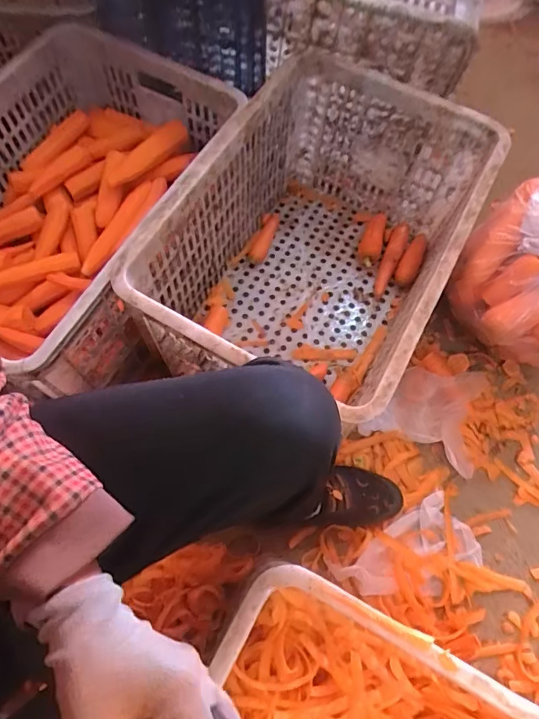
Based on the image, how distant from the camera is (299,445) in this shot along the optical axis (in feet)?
1.070

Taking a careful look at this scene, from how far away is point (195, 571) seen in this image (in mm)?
658

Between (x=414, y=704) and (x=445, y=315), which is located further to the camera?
(x=445, y=315)

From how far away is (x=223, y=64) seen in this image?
71.6 cm

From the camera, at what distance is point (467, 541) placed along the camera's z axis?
2.280 ft

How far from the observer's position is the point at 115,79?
71.9cm

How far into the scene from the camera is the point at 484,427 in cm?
75.7

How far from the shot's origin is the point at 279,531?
68.8 cm

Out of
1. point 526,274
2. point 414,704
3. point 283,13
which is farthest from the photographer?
point 283,13

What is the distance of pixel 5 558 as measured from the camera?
278mm

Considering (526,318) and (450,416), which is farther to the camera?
(450,416)

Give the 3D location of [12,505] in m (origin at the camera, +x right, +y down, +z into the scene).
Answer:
(-0.162, 0.092, 0.289)

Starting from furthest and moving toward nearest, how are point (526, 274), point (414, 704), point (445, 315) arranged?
1. point (445, 315)
2. point (526, 274)
3. point (414, 704)

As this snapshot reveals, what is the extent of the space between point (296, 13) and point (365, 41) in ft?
0.371

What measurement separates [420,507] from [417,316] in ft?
1.096

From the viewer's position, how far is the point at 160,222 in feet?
1.840

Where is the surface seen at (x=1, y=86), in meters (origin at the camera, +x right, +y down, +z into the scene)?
(-0.403, -0.411, 0.689)

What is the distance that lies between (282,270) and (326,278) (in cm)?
8.1

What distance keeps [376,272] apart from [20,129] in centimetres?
63.6

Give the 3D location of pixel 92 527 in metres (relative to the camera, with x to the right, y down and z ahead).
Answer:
(-0.115, 0.109, 0.297)

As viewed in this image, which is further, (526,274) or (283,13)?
(283,13)

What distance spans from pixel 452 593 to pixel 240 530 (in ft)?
1.062

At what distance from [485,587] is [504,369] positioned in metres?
0.353
